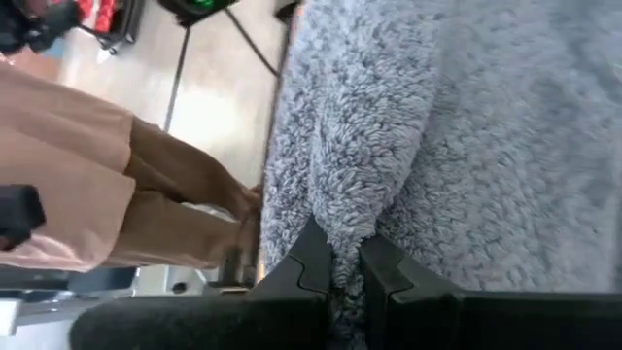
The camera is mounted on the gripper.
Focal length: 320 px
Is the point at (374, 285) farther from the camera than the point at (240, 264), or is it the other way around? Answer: The point at (240, 264)
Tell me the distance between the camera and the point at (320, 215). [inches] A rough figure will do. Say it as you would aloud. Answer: Four inches
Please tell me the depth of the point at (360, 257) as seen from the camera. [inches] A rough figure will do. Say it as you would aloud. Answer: Three inches
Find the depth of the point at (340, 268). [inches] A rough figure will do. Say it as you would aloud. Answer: Three inches
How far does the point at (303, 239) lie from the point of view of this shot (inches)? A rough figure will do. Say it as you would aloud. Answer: Three inches
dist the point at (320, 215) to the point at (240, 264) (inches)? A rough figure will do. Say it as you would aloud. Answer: Eleven inches
